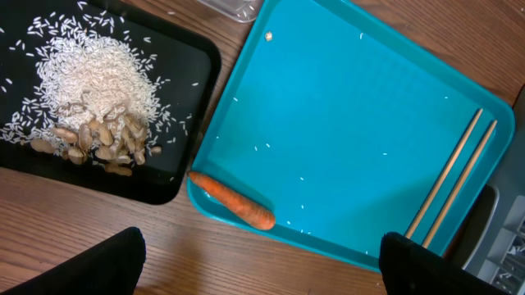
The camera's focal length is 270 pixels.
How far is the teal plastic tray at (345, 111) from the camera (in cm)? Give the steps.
Real size ≈ 30.1 cm
Edge pixels: (307, 248), (403, 36)
Size in pixels = √((403 - 307)² + (248 - 36)²) = 233 px
Distance from the camera = focal length · real size / size in pixels = 270 · 30.1 / 233 = 34.9 cm
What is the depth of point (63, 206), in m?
0.309
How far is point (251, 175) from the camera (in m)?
0.341
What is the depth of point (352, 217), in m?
0.385
